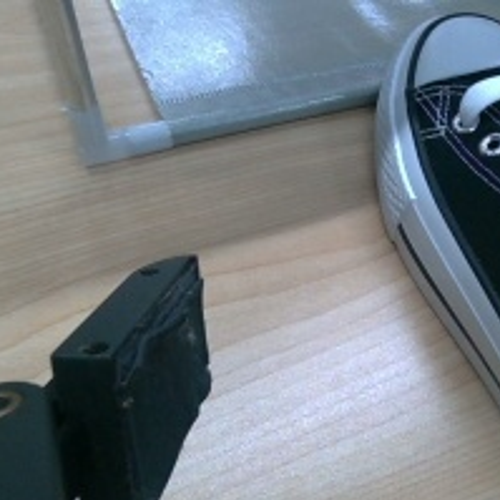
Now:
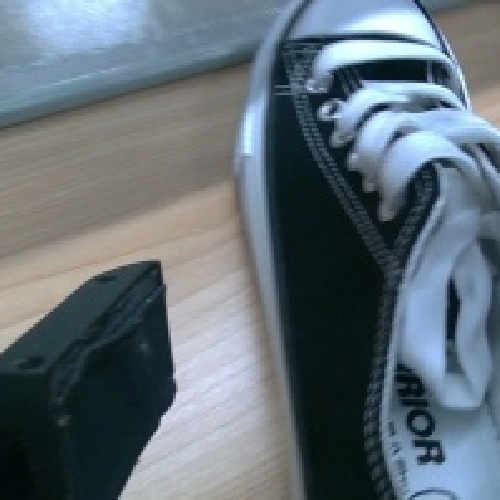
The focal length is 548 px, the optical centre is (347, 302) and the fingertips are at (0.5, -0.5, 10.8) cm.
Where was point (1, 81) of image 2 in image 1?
[189, 105]
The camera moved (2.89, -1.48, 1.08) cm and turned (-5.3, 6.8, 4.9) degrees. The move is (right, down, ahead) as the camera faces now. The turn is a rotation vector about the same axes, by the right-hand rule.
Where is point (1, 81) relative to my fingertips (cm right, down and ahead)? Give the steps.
Same point in image 1: (189, 105)
Lens distortion: small
Corrected for the turn = (189, 105) rotated by (5.3, -6.8, -4.9) degrees = (88, 54)
Parallax in x = 88 - 1 = 87 px
Pixels from centre = 88 - 347 = -259 px
Depth = (focal length * move right - pixels from centre * move ahead) / parallax = (548 * 2.89 - (-259) * 1.08) / 87 = (1583.72 - (-279.72)) / 87 = 1863.44 / 87 = 21.4 cm
Right of the camera ~ -13.7 cm
Down from the camera ~ -8.7 cm
From the fingertips = (right, down, depth) - fingertips = (-13.7, -8.7, 21.4) - (0.5, -0.5, 10.8) = (-14.2, -8.2, 10.6) cm
Between the fingers? no
